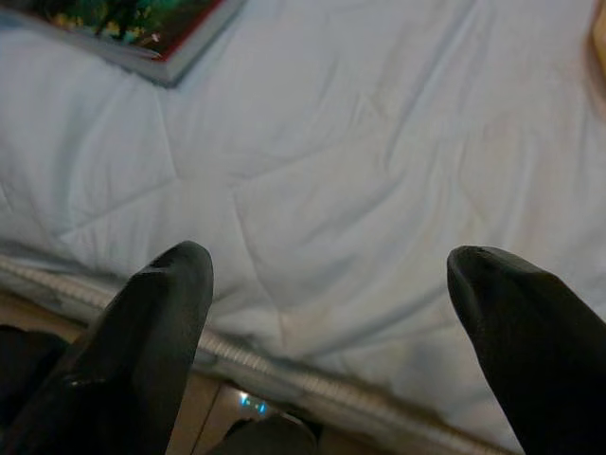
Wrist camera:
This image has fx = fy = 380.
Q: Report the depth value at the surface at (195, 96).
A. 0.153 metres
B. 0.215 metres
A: B
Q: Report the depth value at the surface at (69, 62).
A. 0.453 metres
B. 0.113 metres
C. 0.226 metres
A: C
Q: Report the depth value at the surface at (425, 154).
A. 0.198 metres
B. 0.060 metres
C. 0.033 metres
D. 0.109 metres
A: A
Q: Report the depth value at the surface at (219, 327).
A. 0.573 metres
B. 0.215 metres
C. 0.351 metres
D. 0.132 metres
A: B
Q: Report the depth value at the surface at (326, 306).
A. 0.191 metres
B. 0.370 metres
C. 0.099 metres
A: A
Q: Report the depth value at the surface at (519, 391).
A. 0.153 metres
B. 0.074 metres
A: B
